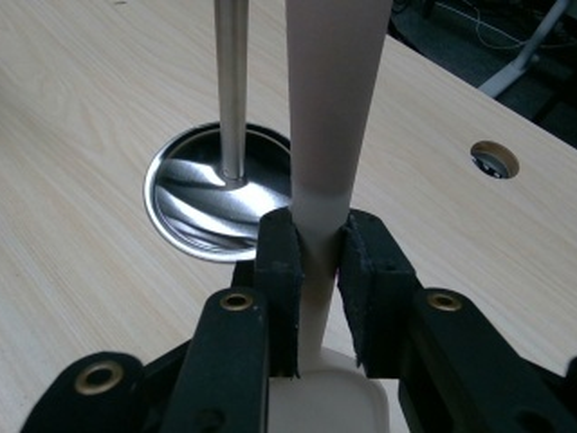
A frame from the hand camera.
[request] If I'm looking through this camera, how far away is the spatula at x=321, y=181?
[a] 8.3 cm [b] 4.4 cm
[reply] [a] 8.3 cm
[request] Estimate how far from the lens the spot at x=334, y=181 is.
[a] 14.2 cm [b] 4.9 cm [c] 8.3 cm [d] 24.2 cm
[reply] [c] 8.3 cm
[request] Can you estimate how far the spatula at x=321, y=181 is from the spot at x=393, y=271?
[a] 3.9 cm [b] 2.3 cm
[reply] [b] 2.3 cm
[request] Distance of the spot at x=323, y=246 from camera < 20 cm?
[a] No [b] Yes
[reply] [b] Yes
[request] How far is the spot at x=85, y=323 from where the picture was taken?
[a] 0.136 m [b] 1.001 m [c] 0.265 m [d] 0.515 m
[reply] [c] 0.265 m
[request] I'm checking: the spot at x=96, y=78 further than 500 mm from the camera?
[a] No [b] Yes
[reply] [a] No
